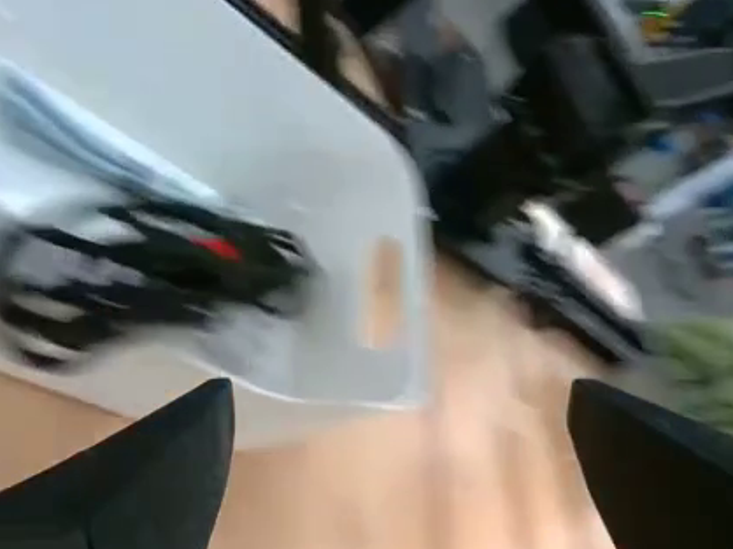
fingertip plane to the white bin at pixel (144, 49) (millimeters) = 137
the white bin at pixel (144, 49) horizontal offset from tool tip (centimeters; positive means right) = -9
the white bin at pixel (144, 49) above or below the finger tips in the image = above
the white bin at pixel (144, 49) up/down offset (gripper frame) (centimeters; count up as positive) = 7
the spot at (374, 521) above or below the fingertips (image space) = below
